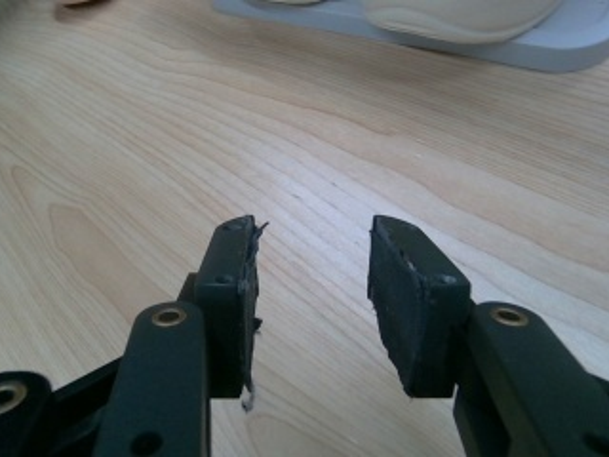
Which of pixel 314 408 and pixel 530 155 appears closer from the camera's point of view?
pixel 314 408

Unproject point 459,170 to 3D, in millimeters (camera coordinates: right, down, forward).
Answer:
(62, -24, 171)

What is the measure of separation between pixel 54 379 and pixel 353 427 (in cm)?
13.6

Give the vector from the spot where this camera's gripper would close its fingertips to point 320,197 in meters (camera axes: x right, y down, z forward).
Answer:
(0.005, -0.020, 0.071)

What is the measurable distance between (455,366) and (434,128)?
0.424 ft

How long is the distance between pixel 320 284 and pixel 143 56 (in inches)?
8.37

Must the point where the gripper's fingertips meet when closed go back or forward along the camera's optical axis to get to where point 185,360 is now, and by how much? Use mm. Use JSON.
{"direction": "back", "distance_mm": 53}

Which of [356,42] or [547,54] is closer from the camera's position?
[547,54]

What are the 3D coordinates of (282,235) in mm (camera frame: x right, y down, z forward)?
(-10, 3, 181)

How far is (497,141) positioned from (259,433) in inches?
5.73

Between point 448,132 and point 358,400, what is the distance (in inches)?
4.55

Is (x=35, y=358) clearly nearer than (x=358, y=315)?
No

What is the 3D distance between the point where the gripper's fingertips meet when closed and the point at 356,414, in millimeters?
65

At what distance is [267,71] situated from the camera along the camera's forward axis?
0.23m

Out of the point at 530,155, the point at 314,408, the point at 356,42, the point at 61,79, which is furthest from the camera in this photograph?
the point at 61,79

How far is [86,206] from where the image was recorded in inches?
8.84

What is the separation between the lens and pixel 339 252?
169 mm

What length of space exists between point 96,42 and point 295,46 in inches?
6.73

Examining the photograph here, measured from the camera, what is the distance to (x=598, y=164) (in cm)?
15.7

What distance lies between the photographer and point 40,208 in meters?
0.24

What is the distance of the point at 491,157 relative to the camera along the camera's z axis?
17.0 cm

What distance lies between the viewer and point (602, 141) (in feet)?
0.53

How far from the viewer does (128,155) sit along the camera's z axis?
0.768 feet

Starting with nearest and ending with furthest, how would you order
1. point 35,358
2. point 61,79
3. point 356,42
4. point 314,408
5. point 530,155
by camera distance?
point 314,408 < point 530,155 < point 35,358 < point 356,42 < point 61,79

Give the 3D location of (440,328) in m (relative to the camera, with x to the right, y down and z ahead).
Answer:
(0.024, 0.018, 0.076)

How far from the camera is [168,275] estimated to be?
0.617 feet

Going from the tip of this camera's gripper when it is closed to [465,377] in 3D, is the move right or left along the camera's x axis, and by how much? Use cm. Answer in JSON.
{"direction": "right", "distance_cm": 2.6}
